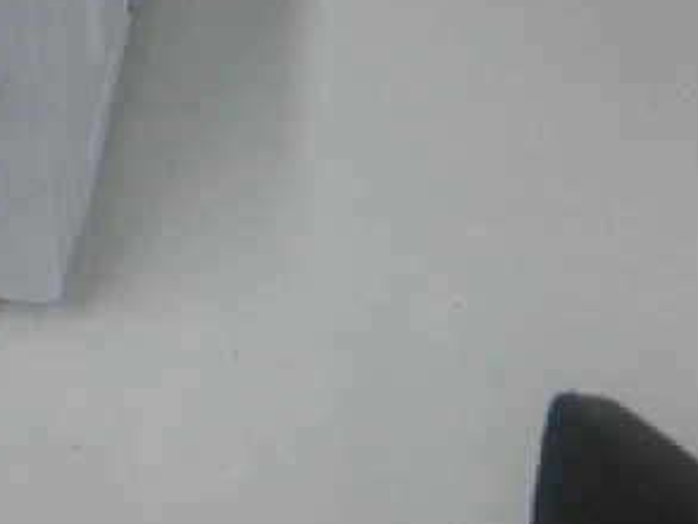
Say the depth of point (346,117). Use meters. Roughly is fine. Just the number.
0.52
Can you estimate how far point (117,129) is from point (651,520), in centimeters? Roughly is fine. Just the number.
42
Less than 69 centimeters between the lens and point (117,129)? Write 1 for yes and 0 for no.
1
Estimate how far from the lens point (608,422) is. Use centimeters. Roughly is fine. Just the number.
11
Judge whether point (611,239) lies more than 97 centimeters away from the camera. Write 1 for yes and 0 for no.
0
